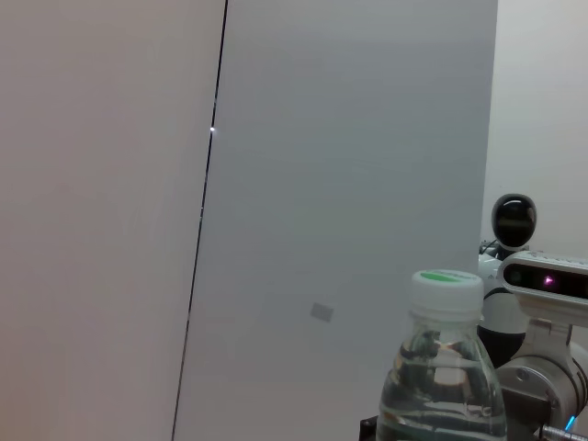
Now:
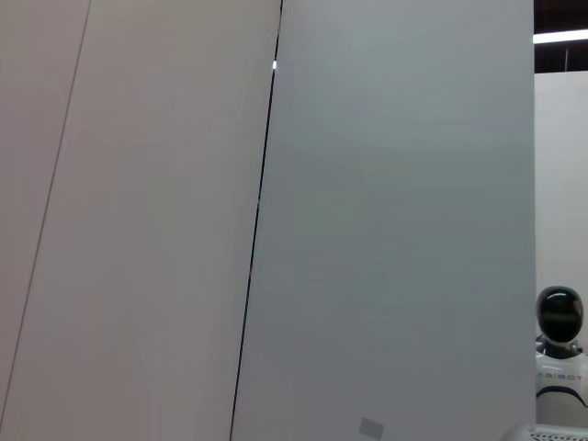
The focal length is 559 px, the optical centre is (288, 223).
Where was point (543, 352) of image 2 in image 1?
[495, 256]
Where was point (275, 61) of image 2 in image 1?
out of view
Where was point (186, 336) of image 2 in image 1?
[140, 222]
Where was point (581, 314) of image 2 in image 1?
[534, 221]
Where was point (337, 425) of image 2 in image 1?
[290, 310]
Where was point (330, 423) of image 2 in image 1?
[283, 307]
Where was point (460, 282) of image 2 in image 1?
[414, 176]
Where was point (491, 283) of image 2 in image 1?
[442, 177]
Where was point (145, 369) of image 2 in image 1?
[98, 251]
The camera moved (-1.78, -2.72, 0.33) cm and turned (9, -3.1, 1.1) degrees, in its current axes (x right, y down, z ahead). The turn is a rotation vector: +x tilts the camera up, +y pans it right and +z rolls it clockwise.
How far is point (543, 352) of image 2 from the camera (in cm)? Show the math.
Same point in image 1: (495, 256)
Lens distortion: small
Corrected for the turn = (495, 256) rotated by (-9, 3.1, -1.1) degrees = (537, 343)
Disparity in y = 343 − 352 = -9 px, too small to triangulate
Depth ≈ 217.9 cm
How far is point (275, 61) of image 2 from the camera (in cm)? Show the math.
Same point in image 1: out of view, so can't triangulate
Depth ≈ 91.8 cm
